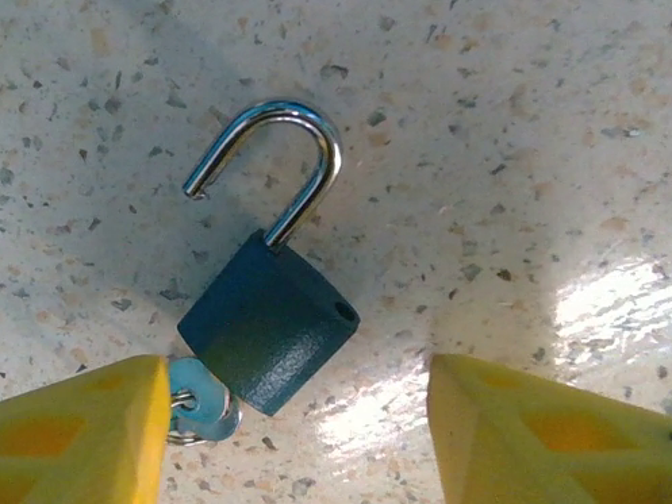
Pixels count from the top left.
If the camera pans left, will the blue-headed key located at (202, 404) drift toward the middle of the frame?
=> yes
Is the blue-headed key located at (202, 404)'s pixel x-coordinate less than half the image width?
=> yes
